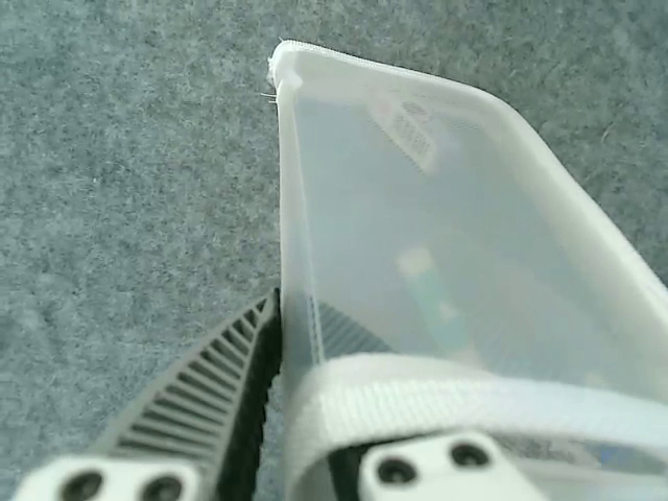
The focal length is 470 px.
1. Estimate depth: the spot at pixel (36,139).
Approx. 8.7 in.
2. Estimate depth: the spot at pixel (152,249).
Approx. 9.1 in.
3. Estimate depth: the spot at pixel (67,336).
Approx. 9.0 in.
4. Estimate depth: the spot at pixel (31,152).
Approx. 8.8 in.
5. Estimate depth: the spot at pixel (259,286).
Approx. 9.4 in.
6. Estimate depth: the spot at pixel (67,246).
Approx. 8.9 in.
